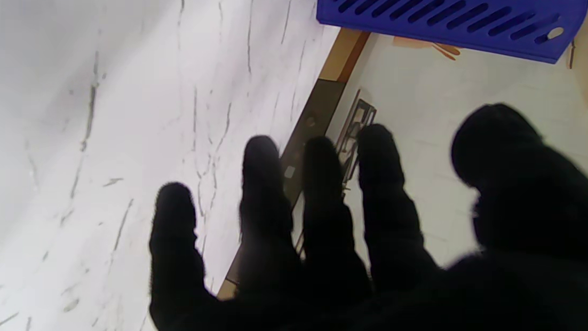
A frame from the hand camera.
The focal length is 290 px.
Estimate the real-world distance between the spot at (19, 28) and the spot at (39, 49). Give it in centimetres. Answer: I'd say 1.2 centimetres.
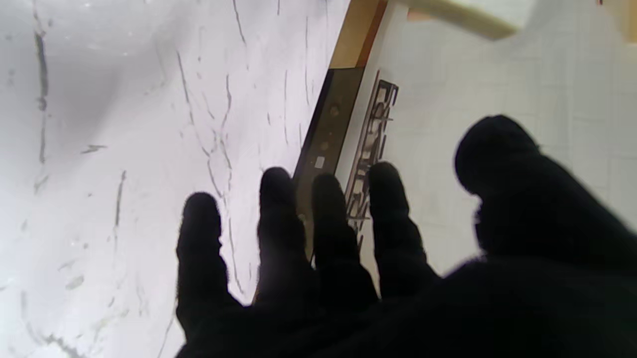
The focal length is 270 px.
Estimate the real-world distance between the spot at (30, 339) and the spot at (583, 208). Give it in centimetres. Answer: I'd say 25.0 centimetres.
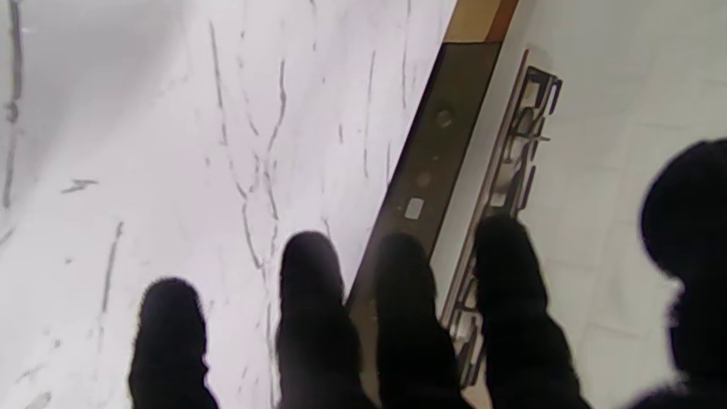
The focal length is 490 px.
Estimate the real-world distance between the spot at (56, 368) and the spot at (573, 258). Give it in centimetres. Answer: I'd say 51.4 centimetres.
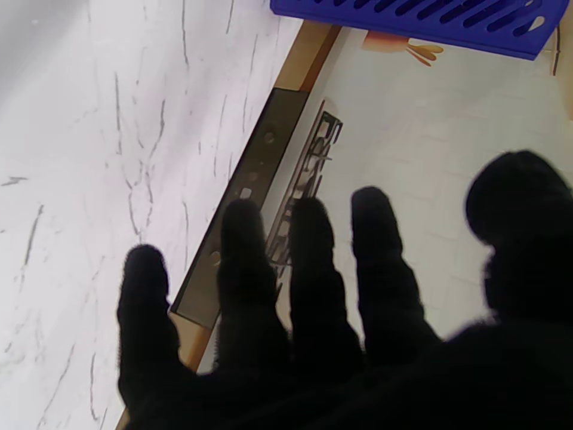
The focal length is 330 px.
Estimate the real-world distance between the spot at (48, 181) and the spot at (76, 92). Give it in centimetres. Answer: I'd say 6.2 centimetres.
